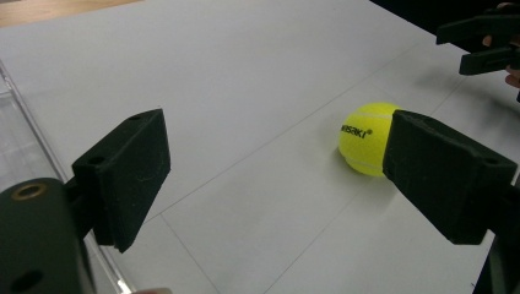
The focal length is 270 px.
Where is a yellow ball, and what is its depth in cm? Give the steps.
Pixel: (367, 140)
Edges: (357, 170), (373, 103)
Span in pixels = √((373 − 357)² + (170 − 103)²) = 69 px
Actual span ≈ 6.0 cm
Distance = focal length × actual span ÷ span in pixels = 270 × 6.0 ÷ 69 = 23.5 cm
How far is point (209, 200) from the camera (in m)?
0.21
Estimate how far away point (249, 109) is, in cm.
28.6
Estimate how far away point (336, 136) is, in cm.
28.6
